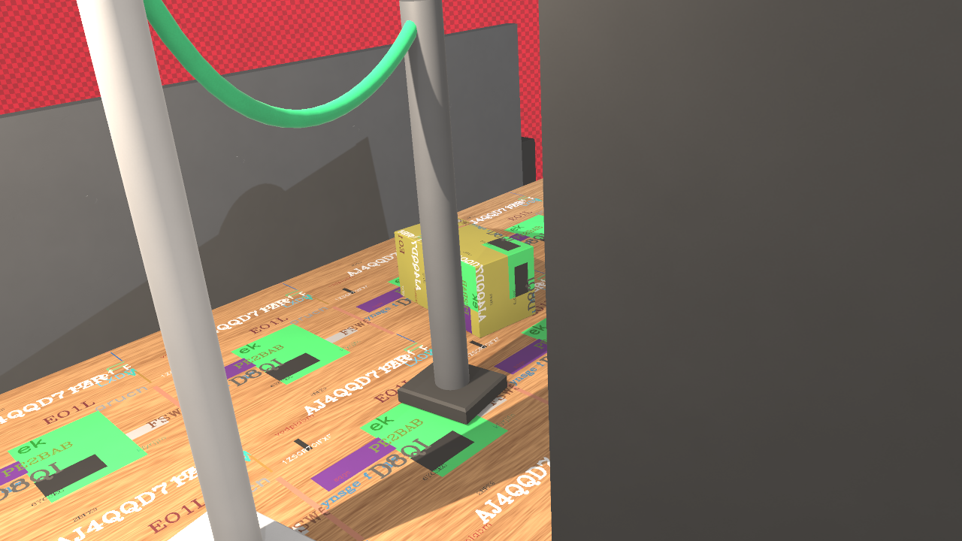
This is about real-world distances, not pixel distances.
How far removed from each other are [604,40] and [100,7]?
0.210m

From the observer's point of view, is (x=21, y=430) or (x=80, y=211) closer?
(x=21, y=430)

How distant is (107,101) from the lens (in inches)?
13.36

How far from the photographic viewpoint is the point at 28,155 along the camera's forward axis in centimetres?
70.9

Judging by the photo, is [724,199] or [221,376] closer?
[724,199]

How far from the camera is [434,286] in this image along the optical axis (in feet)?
1.895

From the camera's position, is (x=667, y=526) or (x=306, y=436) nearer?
(x=667, y=526)

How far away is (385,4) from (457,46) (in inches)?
93.11

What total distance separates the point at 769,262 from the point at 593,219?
0.074 meters

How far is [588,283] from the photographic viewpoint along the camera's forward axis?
343 millimetres

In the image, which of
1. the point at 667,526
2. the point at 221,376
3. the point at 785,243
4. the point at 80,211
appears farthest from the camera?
the point at 80,211

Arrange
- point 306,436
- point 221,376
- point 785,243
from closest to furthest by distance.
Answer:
point 785,243 → point 221,376 → point 306,436

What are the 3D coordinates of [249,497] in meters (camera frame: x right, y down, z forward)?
(-0.133, 0.130, 0.439)

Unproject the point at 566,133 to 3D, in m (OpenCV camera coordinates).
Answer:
(0.036, -0.057, 0.319)

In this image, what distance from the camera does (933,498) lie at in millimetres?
317

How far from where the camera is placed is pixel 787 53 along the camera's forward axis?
0.898 feet

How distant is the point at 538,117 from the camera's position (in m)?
3.627

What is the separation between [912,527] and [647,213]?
175 mm

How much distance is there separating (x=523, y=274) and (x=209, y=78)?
40.7 cm

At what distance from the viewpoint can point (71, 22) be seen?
298.1cm

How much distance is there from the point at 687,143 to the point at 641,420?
0.134 m

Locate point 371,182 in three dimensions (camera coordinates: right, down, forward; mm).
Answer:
(-145, -116, 1016)

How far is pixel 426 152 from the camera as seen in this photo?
535 millimetres
